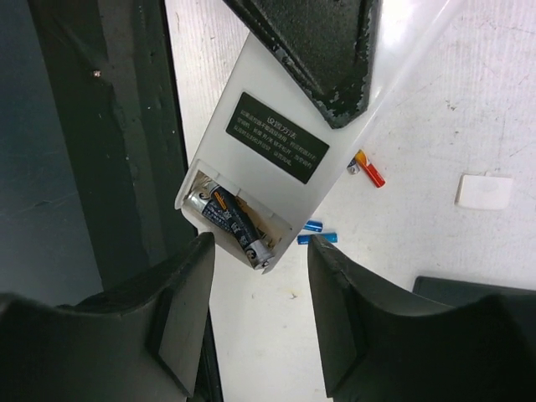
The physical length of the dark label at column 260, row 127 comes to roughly 36 mm.
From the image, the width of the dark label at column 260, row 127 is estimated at 16 mm.
